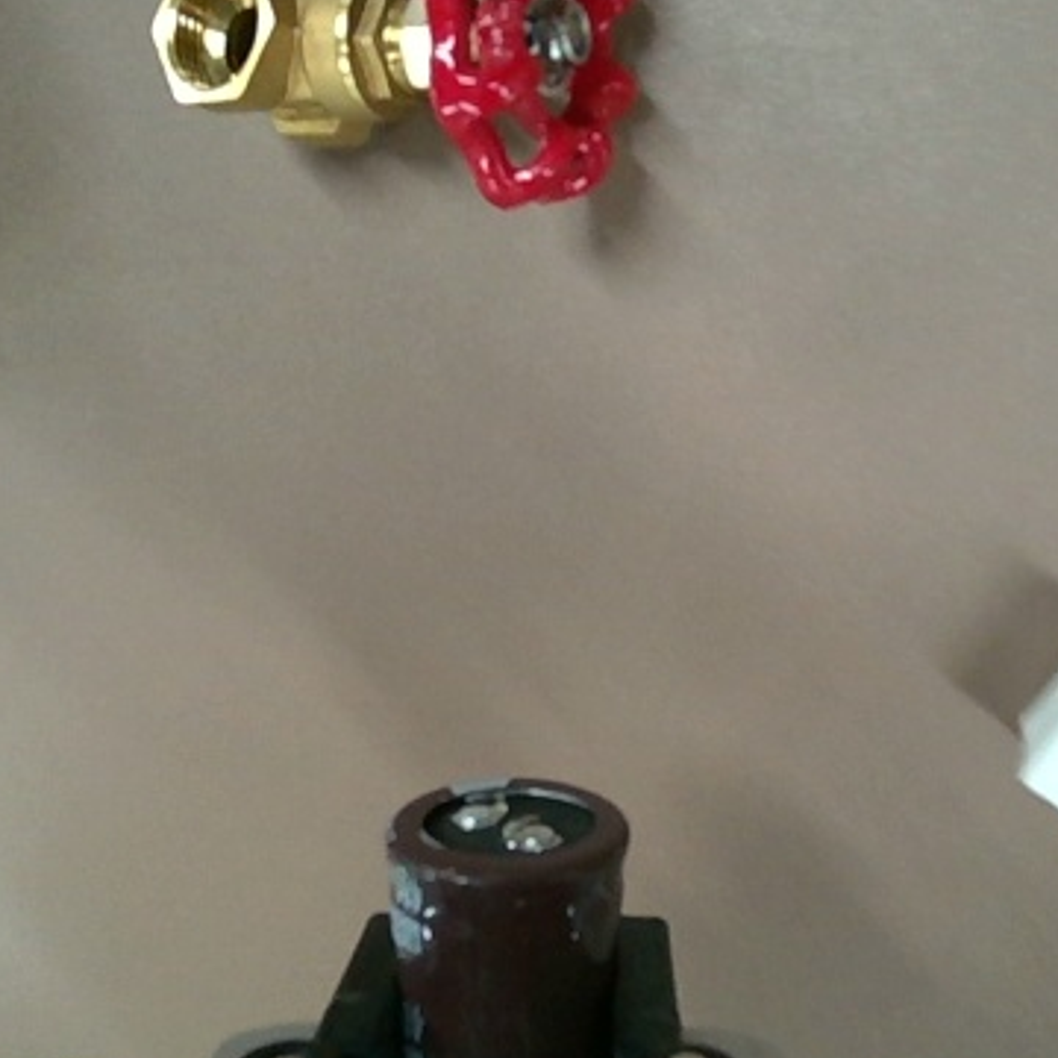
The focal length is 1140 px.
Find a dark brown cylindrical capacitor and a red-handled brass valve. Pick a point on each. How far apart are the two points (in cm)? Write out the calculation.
Dark brown cylindrical capacitor: pixel (506, 865), depth ≈ 13.1 cm
Red-handled brass valve: pixel (506, 36), depth ≈ 16.1 cm
Offset across the image ≈ 11.0 cm
Depth offset = 16.1 - 13.1 = 3.0 cm
Straight-line distance = sqrt(offset across the image^2 + depth offset^2) = sqrt(11.0^2 + 3.0^2) = 11.4 cm
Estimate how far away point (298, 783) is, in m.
0.258
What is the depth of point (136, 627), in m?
0.263
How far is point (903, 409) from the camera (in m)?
0.199
